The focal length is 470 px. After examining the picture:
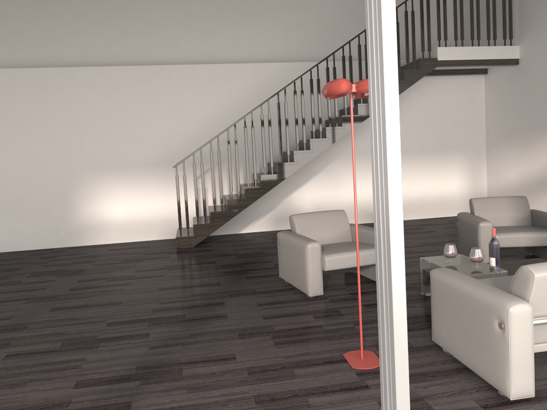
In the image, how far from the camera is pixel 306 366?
119 inches

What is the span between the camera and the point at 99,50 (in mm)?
8856

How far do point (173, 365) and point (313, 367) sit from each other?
93 cm

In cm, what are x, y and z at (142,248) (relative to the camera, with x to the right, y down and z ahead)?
(-208, 98, 750)

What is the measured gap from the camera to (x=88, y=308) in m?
4.51

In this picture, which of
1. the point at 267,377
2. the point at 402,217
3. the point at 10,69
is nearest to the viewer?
the point at 402,217

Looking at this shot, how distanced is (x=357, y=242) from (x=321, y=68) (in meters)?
6.09

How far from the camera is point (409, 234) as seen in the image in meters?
7.45

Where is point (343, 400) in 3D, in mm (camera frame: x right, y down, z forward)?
(382, 1169, 2592)

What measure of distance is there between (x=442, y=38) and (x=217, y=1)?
4.74 m

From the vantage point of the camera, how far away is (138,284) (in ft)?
17.4

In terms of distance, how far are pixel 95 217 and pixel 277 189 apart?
3.17 m

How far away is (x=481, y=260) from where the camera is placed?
3.85 meters

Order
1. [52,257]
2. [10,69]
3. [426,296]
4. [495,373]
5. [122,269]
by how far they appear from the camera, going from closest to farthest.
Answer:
[495,373] → [426,296] → [122,269] → [52,257] → [10,69]

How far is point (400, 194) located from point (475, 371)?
1.57 metres

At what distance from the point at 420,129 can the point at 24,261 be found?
7067 millimetres

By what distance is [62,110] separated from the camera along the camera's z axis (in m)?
7.87

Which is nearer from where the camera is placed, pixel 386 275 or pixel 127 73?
pixel 386 275

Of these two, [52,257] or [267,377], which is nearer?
[267,377]

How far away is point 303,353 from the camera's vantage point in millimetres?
3232

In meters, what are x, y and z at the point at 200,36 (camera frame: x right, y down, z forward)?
(-1.41, -2.90, 9.15)

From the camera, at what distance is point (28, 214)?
7.88 meters

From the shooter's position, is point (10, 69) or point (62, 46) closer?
point (10, 69)
